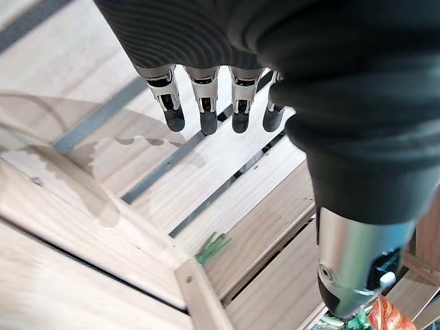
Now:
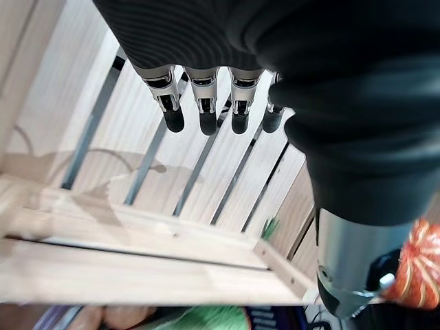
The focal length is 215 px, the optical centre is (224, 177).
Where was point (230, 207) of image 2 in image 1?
[166, 187]
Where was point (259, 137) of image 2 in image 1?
hidden
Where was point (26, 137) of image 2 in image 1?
out of view
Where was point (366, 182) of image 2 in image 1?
on the gripper
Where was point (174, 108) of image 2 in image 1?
on the gripper
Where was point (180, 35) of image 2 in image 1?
on the gripper
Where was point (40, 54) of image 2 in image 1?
out of view
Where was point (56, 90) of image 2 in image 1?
out of view
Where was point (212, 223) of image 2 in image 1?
[124, 199]
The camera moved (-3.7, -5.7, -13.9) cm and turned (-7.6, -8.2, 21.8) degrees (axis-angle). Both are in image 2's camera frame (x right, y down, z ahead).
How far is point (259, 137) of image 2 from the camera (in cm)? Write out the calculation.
Match in image 1: hidden, so can't triangulate
Depth ~ 34.5 cm
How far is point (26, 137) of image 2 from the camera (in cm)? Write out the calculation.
Match in image 1: out of view, so can't triangulate
Depth ~ 22.5 cm
